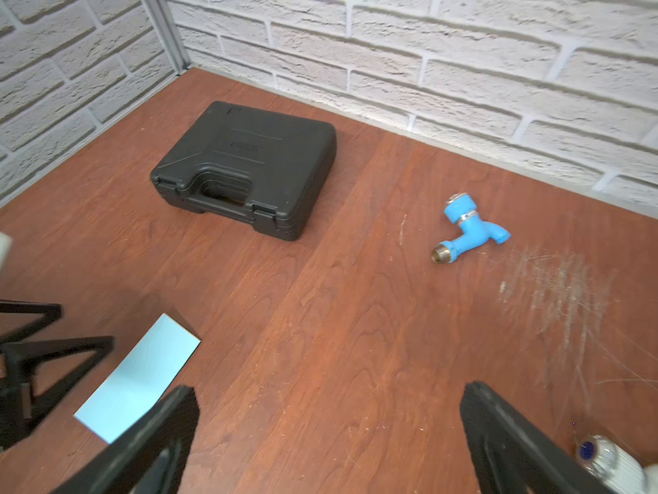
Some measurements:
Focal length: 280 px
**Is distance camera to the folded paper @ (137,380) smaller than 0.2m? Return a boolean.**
False

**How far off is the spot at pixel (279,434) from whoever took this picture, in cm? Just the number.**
29.5

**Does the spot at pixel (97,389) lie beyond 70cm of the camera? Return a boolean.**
False

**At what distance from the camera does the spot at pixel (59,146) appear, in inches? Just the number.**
23.1

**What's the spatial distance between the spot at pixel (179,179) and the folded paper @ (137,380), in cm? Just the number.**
24.0

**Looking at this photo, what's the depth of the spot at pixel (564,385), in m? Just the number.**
0.301

